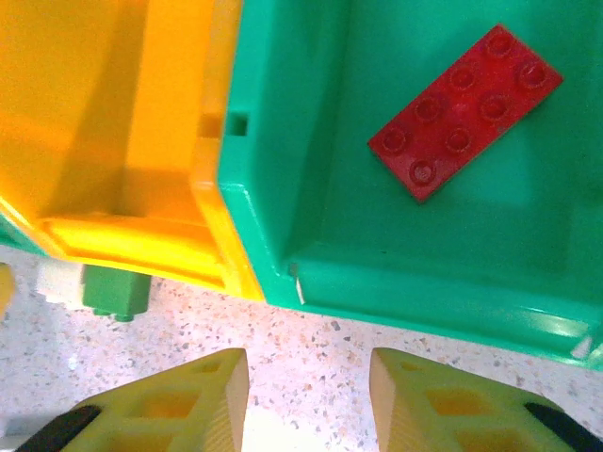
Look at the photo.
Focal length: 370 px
1. the red lego how wide
(Unit: centimetres) A rough figure will do. Return JSON.
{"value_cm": 3}
2. In terms of depth, which comes first from the camera: the yellow bin or the red lego? Return JSON.
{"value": "red lego"}
